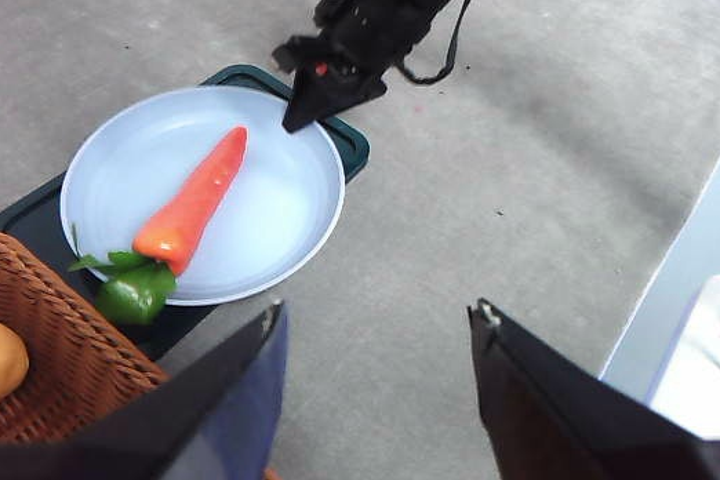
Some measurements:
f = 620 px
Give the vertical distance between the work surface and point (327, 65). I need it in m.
It's 0.095 metres up.
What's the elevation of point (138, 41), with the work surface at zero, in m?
It's 0.000 metres up.
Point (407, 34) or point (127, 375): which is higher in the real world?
Point (407, 34) is higher.
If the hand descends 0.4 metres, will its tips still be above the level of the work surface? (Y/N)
N.
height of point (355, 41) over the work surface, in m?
Its height is 0.126 metres.
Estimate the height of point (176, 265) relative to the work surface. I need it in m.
Its height is 0.032 metres.
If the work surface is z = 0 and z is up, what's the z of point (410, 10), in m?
Its height is 0.156 metres.
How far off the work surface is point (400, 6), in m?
Its height is 0.158 metres.
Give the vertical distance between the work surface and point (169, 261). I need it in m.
It's 0.037 metres up.
